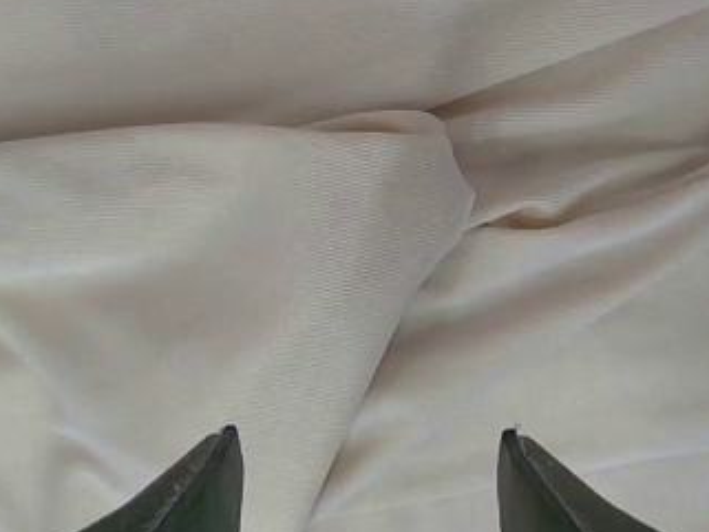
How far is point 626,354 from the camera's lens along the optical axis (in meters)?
0.26

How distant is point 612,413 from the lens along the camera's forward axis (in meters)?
0.26

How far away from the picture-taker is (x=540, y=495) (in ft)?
0.36

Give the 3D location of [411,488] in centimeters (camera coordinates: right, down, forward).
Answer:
(1.8, 7.0, 26.7)

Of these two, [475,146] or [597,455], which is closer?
[475,146]

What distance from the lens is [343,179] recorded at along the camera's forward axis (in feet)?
0.69

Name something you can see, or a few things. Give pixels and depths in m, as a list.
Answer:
- trousers [341,69]: 0.223 m

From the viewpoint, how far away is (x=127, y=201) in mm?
223

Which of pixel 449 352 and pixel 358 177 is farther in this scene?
pixel 449 352

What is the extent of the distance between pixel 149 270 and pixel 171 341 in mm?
23

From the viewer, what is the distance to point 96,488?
0.26m

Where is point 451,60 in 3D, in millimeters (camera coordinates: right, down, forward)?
(25, -51, 222)

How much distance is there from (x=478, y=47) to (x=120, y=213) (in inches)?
3.93

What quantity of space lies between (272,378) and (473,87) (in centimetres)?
9.0

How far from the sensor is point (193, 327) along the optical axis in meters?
0.24

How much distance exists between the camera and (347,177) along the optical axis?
210mm

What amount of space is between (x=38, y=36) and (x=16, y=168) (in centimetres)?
3.3
